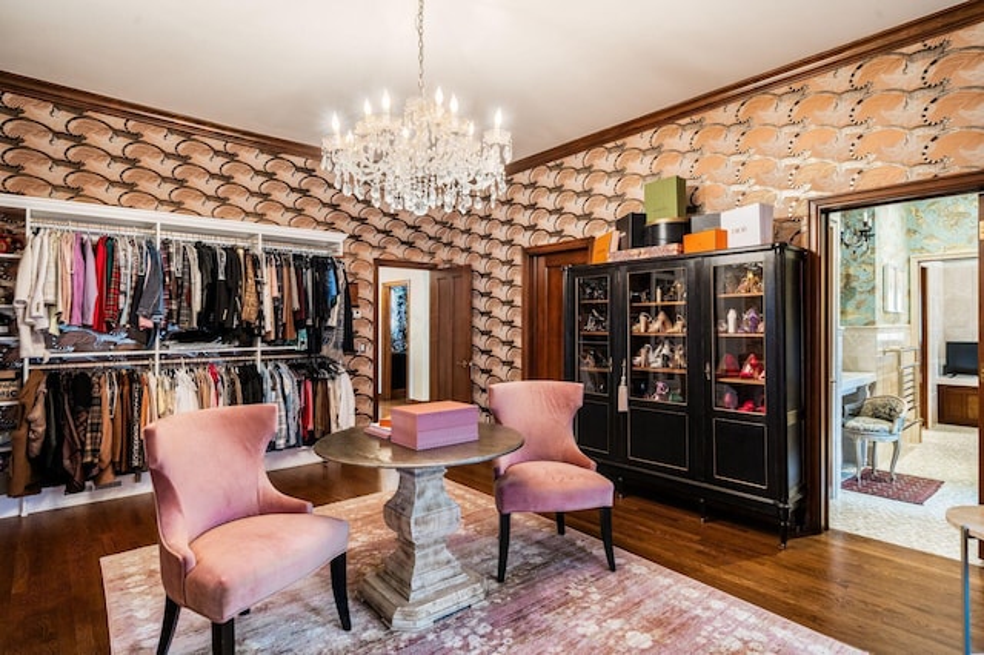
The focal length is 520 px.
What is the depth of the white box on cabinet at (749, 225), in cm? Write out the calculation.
Opposite edges: (720, 225), (773, 225)
Actual size ≈ 32.9 cm
Size in pixels = 773 − 720 = 53 px
Depth = focal length × actual size ÷ size in pixels = 520 × 32.9 ÷ 53 = 322.8 cm
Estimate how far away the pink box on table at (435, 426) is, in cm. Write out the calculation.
Opposite edges: (390, 431), (479, 422)
Actual size ≈ 39.6 cm
Size in pixels = √((479 − 390)² + (431 − 422)²) = 89 px
Depth = focal length × actual size ÷ size in pixels = 520 × 39.6 ÷ 89 = 231.4 cm
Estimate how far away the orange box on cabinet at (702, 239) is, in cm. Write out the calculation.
Opposite edges: (682, 245), (727, 237)
Actual size ≈ 29.9 cm
Size in pixels = √((727 − 682)² + (245 − 237)²) = 46 px
Depth = focal length × actual size ÷ size in pixels = 520 × 29.9 ÷ 46 = 338.0 cm
